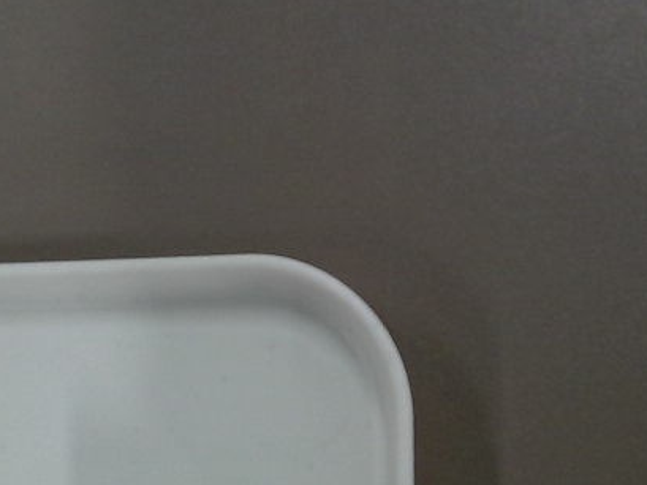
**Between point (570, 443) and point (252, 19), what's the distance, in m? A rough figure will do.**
0.12

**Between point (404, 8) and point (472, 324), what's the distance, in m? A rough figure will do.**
0.07

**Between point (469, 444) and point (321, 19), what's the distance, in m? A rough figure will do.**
0.10

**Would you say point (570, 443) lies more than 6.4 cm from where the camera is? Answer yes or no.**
Yes.

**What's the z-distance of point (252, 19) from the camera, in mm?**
181

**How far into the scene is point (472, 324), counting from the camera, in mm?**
157

